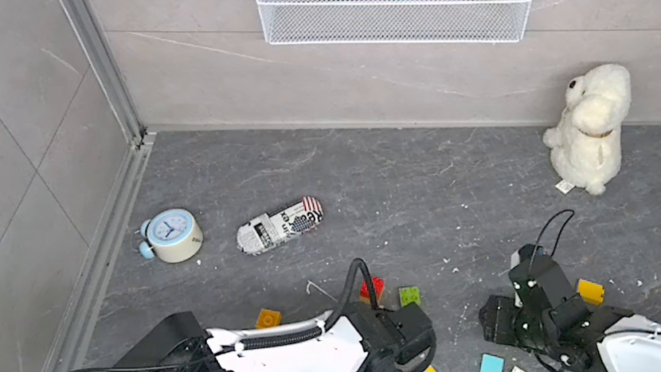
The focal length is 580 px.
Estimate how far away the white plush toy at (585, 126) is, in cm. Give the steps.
Physical size ≈ 22.6 cm
Edge pixels: (576, 187), (594, 66)
Size in the image = √((594 − 576)² + (187 − 66)²) = 122 px
Distance from the camera = focal length × physical size / size in the image = 580 × 22.6 / 122 = 107.4 cm
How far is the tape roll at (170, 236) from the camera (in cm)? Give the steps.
Physical size ≈ 10.3 cm
Edge pixels: (140, 236), (201, 236)
Size in the image = 201 − 140 = 61 px
Distance from the camera = focal length × physical size / size in the image = 580 × 10.3 / 61 = 97.9 cm
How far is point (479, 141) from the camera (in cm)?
121.3
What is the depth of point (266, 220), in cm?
103.4
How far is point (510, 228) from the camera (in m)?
1.07
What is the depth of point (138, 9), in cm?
104.8
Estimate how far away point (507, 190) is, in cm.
112.8
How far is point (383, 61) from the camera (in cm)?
113.9
